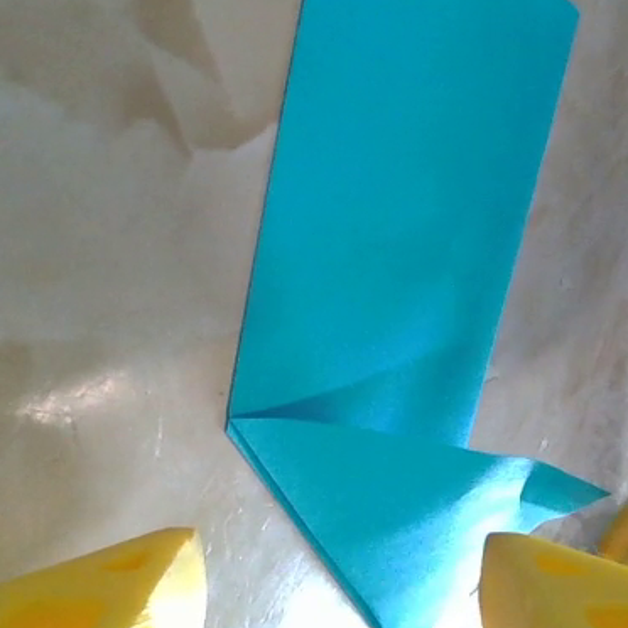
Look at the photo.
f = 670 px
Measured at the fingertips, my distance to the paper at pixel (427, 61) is 9.3 centimetres.
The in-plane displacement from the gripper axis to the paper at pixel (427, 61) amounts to 1.6 centimetres right and 6.1 centimetres up.
